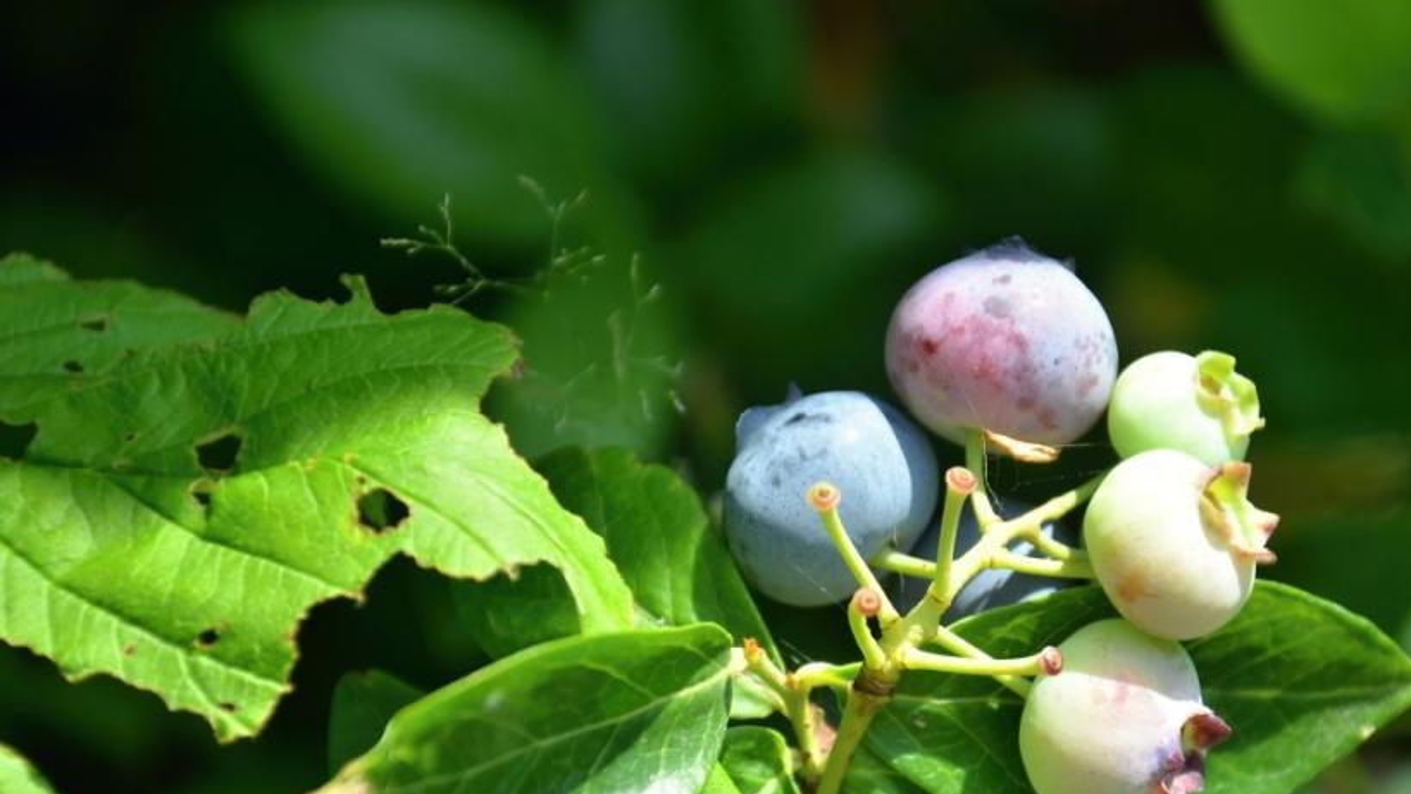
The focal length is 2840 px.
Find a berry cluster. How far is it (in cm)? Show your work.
Position in the image: (1024, 407)
Endpoints: (793, 397), (1227, 729)
Apparent size = √((1227 - 793)² + (729 - 397)²) = 546 px
True size ≈ 3.1 cm
Distance = focal length × true size / apparent size = 2840 × 3.1 / 546 = 16.1 cm
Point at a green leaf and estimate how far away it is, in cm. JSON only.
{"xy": [1244, 679], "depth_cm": 16.6}
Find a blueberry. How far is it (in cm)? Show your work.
Position in the image: (1001, 350)
Endpoints: (889, 331), (1117, 365)
Apparent size = √((1117 - 889)² + (365 - 331)²) = 231 px
True size ≈ 1.3 cm
Distance = focal length × true size / apparent size = 2840 × 1.3 / 231 = 16.0 cm
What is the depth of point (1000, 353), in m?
0.162
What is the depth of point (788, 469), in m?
0.165
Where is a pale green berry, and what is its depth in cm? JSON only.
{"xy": [1117, 727], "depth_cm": 15.3}
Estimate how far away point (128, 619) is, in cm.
16.3
